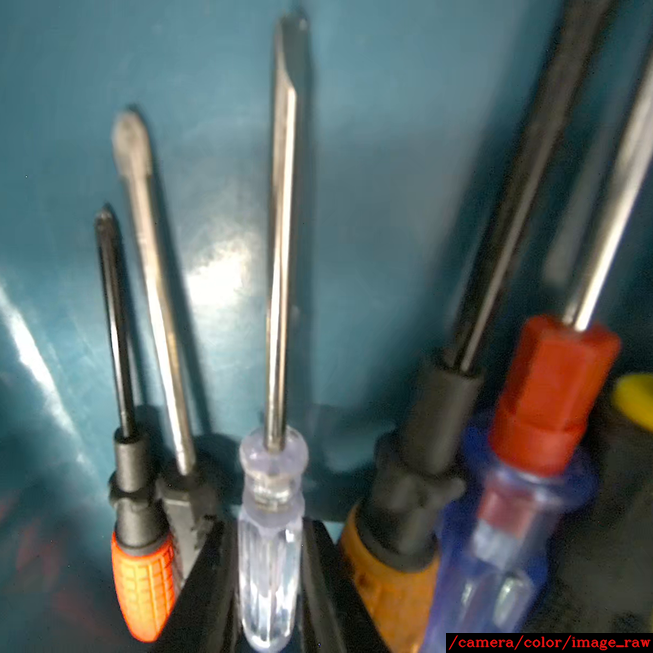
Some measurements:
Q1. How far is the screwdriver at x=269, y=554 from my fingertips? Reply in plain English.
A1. Looks like 4 millimeters.

